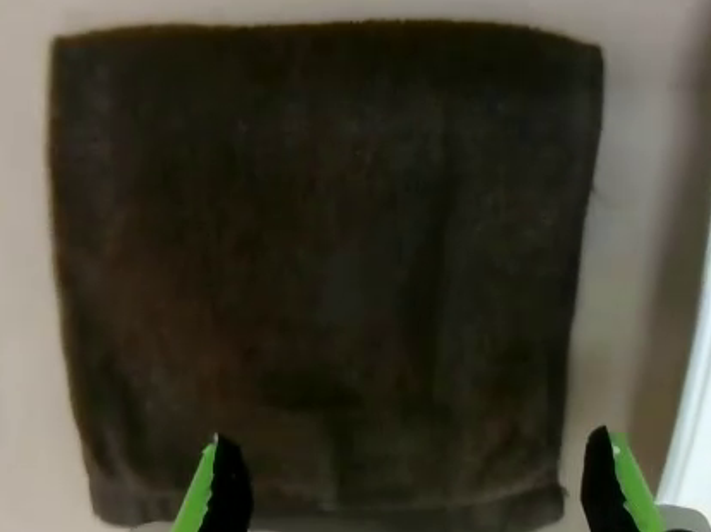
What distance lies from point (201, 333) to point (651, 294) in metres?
0.142

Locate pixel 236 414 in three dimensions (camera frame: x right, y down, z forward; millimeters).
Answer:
(-38, 47, 194)

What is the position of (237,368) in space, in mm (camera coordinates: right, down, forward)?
(-37, 32, 193)

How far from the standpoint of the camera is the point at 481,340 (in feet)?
0.600

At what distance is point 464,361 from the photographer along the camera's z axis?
7.24 inches

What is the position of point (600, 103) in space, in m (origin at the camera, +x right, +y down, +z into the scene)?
(0.070, -0.047, 0.167)

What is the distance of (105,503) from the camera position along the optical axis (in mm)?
203

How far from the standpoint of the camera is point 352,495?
0.631 feet

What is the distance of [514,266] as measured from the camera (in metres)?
0.178

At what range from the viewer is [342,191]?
180mm

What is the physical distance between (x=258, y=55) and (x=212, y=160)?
3.4 centimetres

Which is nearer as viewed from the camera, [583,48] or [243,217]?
[583,48]

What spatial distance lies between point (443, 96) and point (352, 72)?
1.04 inches

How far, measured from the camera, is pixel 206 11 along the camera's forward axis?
0.179 metres

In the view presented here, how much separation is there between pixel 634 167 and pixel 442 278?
6.8 cm

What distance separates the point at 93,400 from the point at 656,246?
0.193 meters

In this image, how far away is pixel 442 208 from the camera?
177 mm

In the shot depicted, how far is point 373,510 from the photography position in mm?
194

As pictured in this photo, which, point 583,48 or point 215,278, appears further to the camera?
point 215,278

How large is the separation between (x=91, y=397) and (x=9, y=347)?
4.3 cm

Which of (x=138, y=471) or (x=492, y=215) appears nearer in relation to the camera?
(x=492, y=215)
